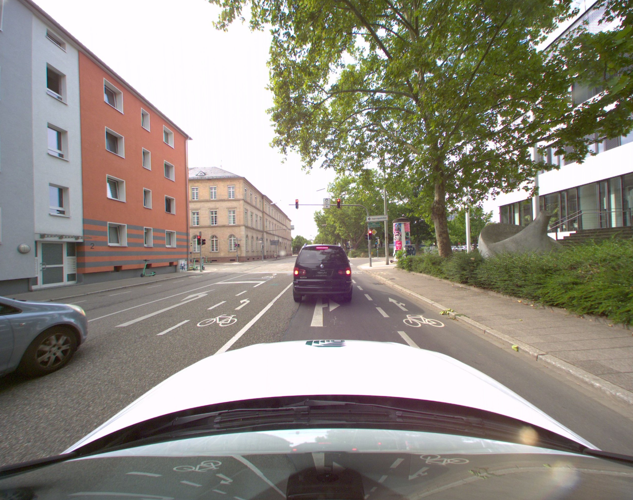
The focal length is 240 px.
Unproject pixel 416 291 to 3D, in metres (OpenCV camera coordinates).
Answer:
(3.41, 1.39, 8.12)

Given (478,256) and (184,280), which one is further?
(184,280)

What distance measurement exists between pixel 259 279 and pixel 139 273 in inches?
380

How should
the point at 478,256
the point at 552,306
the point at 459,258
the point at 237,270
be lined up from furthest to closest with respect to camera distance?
the point at 237,270 → the point at 459,258 → the point at 478,256 → the point at 552,306

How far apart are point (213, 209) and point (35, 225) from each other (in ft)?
96.7

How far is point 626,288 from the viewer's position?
368 cm

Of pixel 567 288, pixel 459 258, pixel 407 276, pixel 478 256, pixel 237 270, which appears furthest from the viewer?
pixel 237 270

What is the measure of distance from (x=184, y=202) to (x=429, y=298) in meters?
22.0

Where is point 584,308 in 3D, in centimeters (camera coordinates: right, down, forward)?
(491, 106, 428)

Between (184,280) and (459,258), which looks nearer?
(459,258)

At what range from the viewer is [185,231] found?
71.6ft

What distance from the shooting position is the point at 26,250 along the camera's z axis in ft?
33.6

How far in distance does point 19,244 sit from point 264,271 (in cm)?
1175

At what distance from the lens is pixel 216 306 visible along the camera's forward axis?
686 cm

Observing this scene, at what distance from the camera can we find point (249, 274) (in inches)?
648

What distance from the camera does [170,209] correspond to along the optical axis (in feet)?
66.5

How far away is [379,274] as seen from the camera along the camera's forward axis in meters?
13.8

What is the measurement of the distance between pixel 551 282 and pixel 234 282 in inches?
469

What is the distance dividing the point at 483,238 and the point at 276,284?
845 cm

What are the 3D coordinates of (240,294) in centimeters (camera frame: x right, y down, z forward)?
(-272, 156, 861)

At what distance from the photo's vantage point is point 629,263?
4.01 m

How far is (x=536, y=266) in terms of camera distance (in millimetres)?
5482

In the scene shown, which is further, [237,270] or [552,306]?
[237,270]
